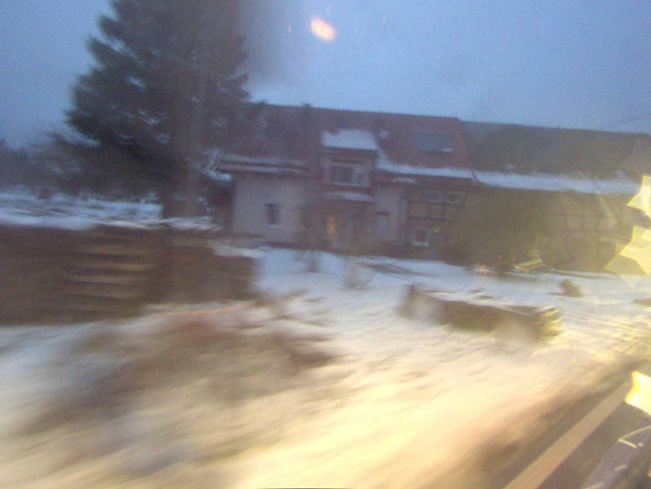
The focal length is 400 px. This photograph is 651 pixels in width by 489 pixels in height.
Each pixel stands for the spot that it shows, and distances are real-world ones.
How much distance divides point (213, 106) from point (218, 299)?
641 centimetres

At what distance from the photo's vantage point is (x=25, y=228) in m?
6.20

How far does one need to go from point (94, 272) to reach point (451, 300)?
6.09m

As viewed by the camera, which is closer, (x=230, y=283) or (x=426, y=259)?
(x=230, y=283)

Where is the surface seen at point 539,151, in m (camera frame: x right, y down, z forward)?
(13.45, -5.62, 26.02)

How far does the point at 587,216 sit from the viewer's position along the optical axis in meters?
23.8

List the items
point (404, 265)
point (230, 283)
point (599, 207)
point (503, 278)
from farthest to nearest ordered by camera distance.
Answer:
1. point (599, 207)
2. point (404, 265)
3. point (503, 278)
4. point (230, 283)

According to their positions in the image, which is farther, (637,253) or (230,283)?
(637,253)

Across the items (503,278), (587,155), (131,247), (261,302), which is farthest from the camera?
(587,155)

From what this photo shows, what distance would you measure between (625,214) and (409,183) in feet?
40.8

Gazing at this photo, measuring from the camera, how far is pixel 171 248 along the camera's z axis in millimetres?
8260

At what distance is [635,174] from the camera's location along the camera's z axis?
990 inches

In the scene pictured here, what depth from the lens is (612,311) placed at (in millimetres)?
8778

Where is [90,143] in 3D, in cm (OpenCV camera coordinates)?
(-1292, -532, 2158)

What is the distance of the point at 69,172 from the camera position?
73.0ft

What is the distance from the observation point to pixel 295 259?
597 inches

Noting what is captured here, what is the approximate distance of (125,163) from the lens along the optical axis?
19023 mm

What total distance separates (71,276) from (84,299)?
0.44 meters

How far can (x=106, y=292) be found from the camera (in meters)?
7.02

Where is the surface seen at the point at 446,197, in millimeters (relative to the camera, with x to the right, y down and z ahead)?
(6883, -2565, 23508)

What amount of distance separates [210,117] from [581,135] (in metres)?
31.3

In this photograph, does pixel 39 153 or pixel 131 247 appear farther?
pixel 39 153

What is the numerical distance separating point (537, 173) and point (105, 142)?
79.8 feet
